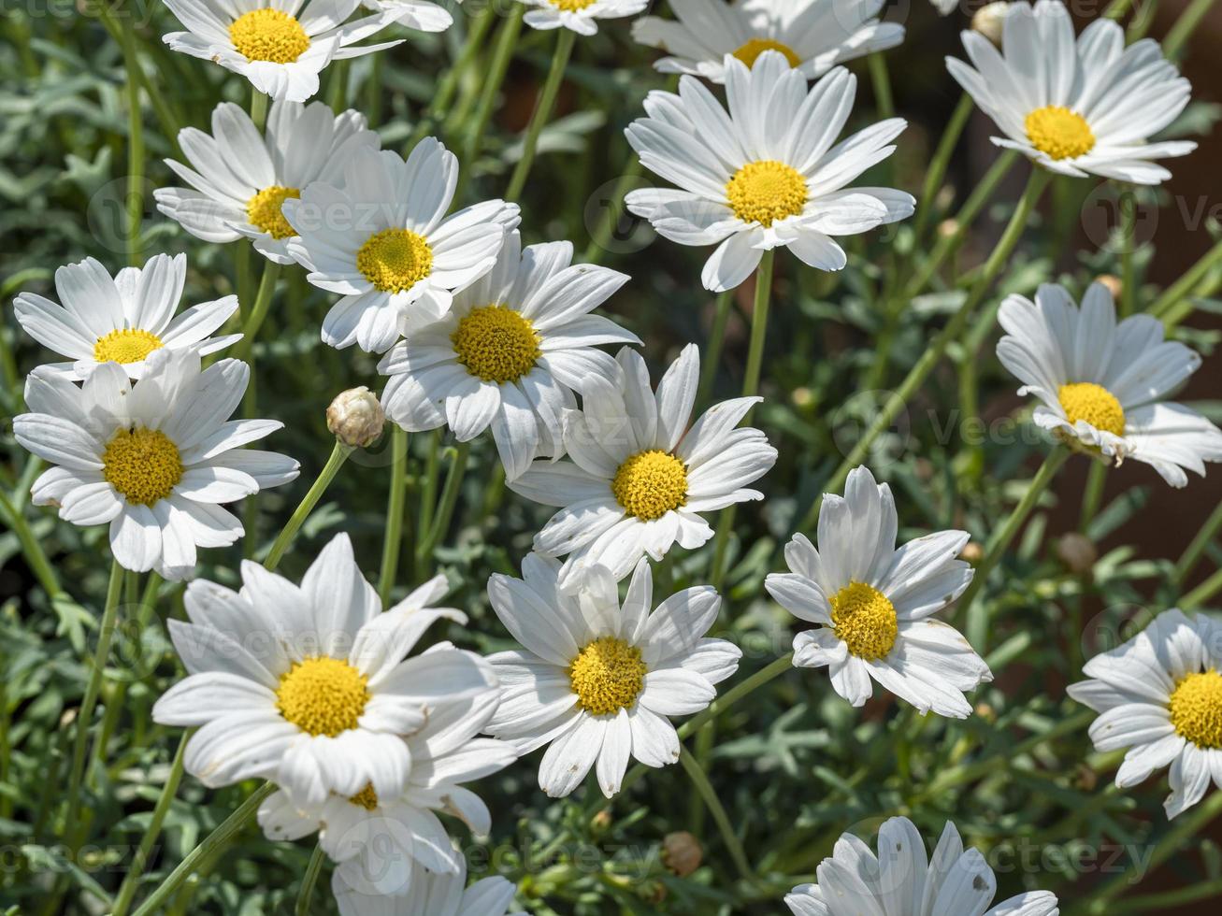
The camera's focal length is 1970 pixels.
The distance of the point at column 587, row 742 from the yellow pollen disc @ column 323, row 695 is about four centimetres.
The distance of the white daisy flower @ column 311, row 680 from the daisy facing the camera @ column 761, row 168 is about eleven centimetres.
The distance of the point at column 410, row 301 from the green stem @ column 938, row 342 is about ten centimetres.
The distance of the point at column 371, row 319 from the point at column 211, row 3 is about six centimetres.
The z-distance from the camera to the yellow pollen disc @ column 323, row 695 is twenty-six centimetres.
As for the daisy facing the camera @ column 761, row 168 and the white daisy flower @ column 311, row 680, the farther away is the daisy facing the camera.
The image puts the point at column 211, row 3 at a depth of thirty centimetres.
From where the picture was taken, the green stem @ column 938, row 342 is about thirty-three centimetres away.
